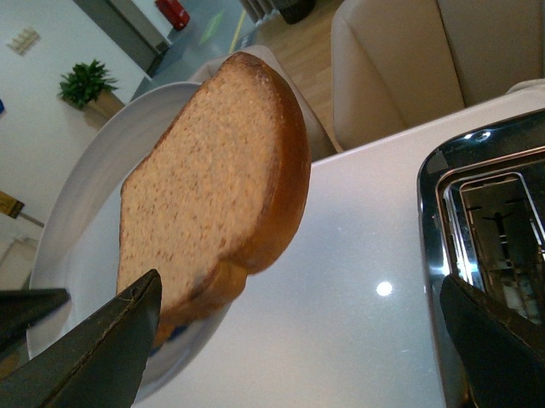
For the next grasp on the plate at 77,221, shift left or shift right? Left
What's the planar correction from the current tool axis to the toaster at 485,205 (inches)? Right: 6.2 in; down: 2.3 in
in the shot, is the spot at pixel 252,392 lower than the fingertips Yes
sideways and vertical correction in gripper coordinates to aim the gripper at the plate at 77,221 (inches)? Left: 6.4 in; down: 2.9 in
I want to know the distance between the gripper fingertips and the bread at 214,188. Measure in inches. Approximately 2.1 in
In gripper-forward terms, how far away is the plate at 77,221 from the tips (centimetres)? Approximately 15.0 cm
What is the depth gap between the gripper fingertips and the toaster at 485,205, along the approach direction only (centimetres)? Approximately 15.2 cm
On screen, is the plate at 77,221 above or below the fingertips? Above
